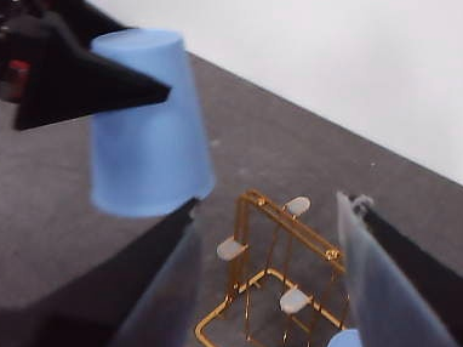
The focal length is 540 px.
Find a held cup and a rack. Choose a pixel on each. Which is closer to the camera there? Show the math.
Held cup: pixel (146, 125), depth: about 34.7 cm
Rack: pixel (273, 271), depth: about 68.3 cm
Compare the depths: 34.7 < 68.3
Closer to the camera: held cup
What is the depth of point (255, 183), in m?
0.812
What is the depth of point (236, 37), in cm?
102.8
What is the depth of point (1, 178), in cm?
74.5
